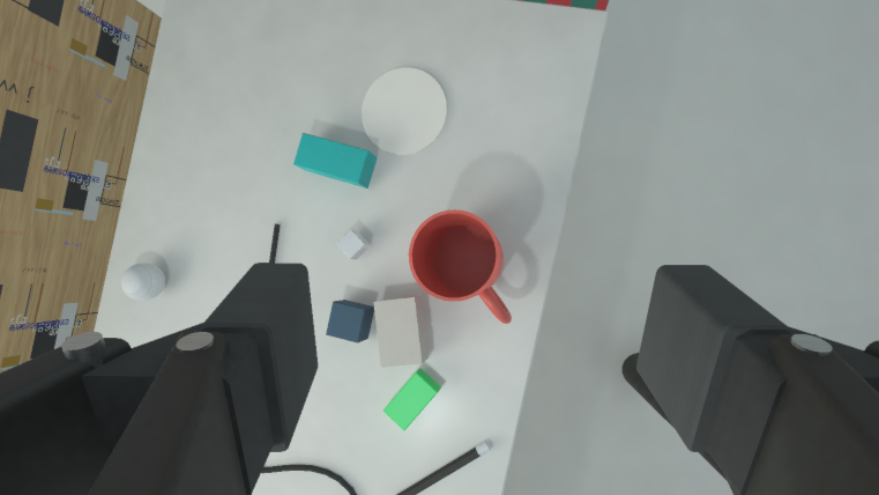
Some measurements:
### sideways move needed to align with the block near [335, 160], in inches? Round it. Tell me briefly.
4 inches left to line up with the block near [335, 160].

### What is the block near [401, 331]'s position relative to the fingertips, in the tool frame, in inches? Round it. Answer in a sentence.
You'd move 2 inches left, 8 inches down and 13 inches forward.

### Check the distance from my fingertips to the block near [411, 399]. Answer in inches. Round it. Answer in a sentence.
The gap is 16 inches.

### Horizontally speaking, is the cube near [350, 320] right of the tool tip? Write 1 for yes and 0 for no.
0

### How far must the fingertips go to be at the mug, in inches? Round it. Tell me briefly.
16 inches away.

